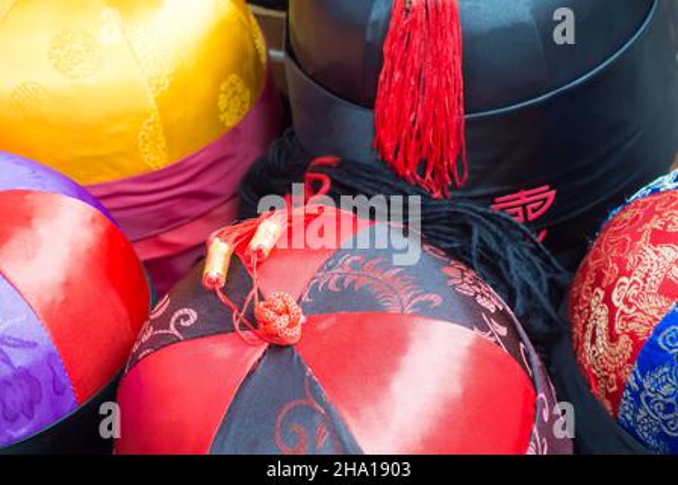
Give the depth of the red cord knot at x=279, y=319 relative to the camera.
~54.8 centimetres
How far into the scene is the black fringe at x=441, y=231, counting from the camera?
~65.9 centimetres
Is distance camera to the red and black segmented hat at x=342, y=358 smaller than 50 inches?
yes
